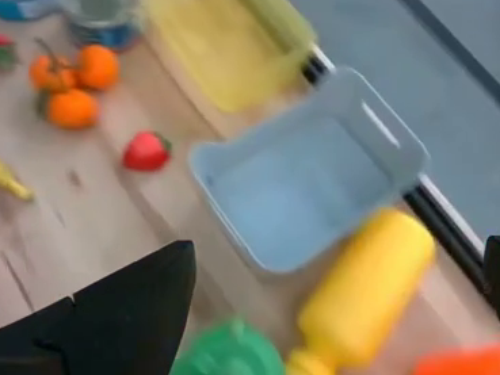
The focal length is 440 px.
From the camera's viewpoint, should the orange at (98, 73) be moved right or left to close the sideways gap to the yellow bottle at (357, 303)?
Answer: Right
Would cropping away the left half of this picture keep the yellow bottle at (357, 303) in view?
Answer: Yes
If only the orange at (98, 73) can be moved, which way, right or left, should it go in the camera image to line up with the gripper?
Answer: Right
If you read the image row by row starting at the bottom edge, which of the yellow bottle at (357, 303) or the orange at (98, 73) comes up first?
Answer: The yellow bottle
